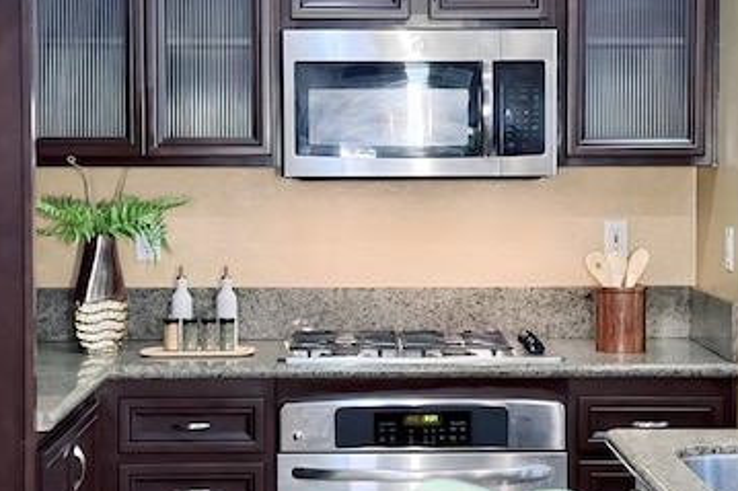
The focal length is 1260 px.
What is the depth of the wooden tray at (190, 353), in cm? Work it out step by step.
Edges: (138, 353), (255, 352)
True size ~ 32.4 cm
Size in pixels = sqrt((255 - 138)**2 + (353 - 352)**2) = 117 px
Depth = focal length * true size / size in pixels = 1260 * 32.4 / 117 = 348.9 cm
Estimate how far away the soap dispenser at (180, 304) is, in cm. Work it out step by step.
Edges: (183, 267), (167, 351)
True size ~ 24.6 cm
Size in pixels = sqrt((183 - 167)**2 + (351 - 267)**2) = 86 px
Depth = focal length * true size / size in pixels = 1260 * 24.6 / 86 = 360.4 cm
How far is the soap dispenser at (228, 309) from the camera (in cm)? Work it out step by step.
Edges: (227, 267), (227, 351)
True size ~ 24.5 cm
Size in pixels = 351 - 267 = 84 px
Depth = focal length * true size / size in pixels = 1260 * 24.5 / 84 = 367.5 cm
